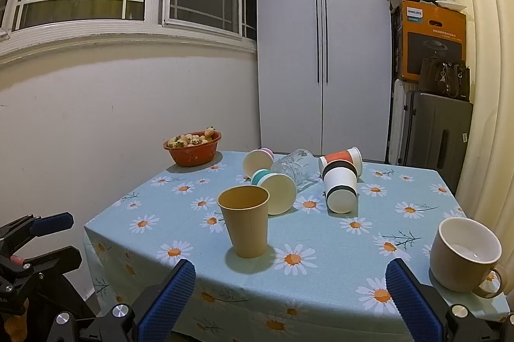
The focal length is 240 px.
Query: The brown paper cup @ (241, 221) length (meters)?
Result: 0.102
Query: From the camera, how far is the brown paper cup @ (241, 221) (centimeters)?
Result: 29.4
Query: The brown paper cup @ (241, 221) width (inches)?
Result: 2.2
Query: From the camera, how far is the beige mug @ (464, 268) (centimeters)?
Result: 21.2
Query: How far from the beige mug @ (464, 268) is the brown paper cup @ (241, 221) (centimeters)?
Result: 28.3
